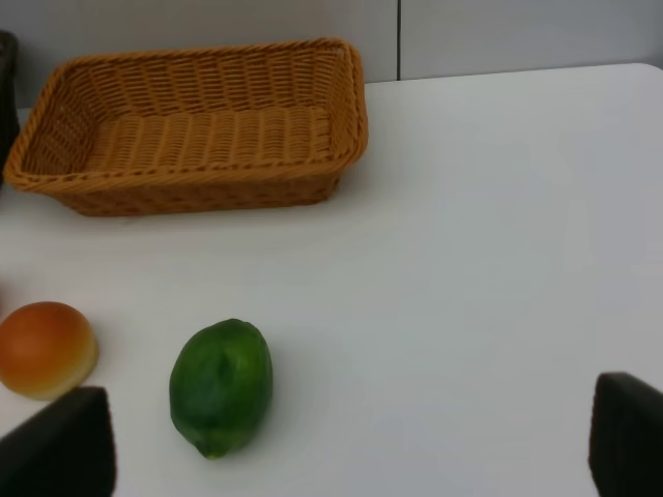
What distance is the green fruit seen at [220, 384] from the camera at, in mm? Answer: About 373 millimetres
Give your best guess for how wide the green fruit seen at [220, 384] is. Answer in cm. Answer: About 6.4 centimetres
